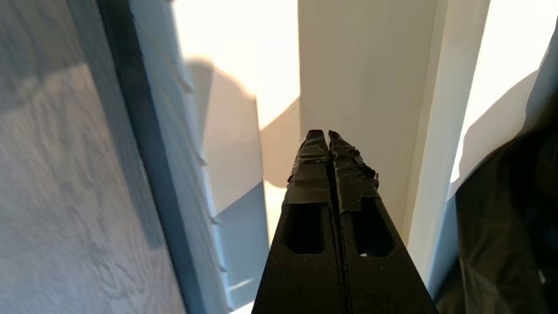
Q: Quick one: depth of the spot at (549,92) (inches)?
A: About 5.8 in.
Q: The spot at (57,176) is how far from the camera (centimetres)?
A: About 48.7 cm.
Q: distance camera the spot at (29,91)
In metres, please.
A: About 0.432 m.
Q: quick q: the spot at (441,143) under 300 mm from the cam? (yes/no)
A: Yes.
